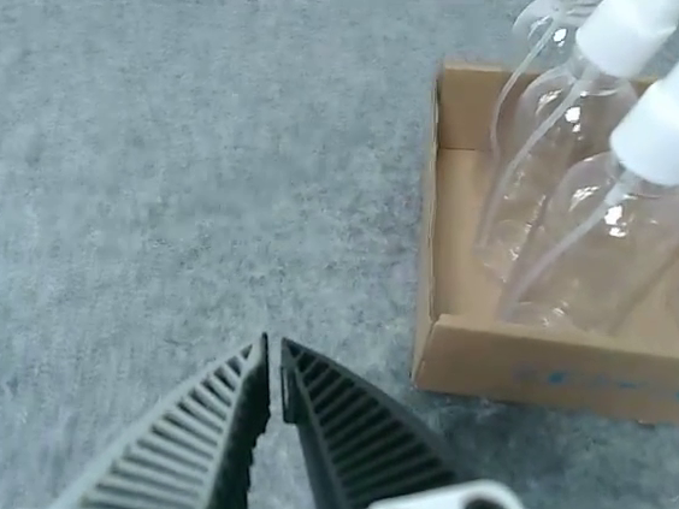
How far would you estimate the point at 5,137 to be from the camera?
0.296m

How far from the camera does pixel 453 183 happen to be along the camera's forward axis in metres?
0.263

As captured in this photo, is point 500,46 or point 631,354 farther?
point 500,46

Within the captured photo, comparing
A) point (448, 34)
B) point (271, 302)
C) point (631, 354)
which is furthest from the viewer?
point (448, 34)

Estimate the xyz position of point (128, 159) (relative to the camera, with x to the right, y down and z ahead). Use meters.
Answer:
(-0.110, -0.050, 0.282)

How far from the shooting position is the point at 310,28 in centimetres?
33.7

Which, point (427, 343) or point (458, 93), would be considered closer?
point (427, 343)

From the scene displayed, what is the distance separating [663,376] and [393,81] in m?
0.204

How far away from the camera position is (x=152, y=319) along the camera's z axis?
23.1 cm

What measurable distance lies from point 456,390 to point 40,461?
6.22 inches

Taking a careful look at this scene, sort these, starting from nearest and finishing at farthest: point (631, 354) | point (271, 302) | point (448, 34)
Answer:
point (631, 354) → point (271, 302) → point (448, 34)

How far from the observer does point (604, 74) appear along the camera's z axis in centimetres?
15.7

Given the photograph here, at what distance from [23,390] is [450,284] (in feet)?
0.592

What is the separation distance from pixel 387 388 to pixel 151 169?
0.164 metres

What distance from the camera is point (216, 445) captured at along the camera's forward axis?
0.091m

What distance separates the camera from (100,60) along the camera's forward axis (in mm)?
327

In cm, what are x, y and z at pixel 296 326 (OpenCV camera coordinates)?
(-1.8, 3.0, 22.5)

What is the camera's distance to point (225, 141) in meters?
0.285

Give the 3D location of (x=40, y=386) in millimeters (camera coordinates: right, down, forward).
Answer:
(-120, 53, 216)

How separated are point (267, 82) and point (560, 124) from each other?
17.8 cm

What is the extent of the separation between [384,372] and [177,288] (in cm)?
9.8

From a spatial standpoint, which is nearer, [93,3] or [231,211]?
[231,211]

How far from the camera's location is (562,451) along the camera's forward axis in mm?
197
